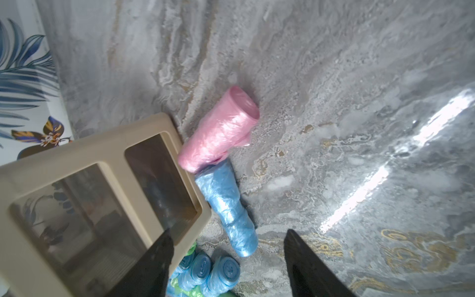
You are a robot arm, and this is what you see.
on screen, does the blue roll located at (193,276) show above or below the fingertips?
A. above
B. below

B

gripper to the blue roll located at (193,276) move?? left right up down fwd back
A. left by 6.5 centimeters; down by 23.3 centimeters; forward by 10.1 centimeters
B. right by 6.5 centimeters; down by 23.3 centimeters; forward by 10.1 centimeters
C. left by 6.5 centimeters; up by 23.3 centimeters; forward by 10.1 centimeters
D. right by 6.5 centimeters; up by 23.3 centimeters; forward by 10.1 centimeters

A

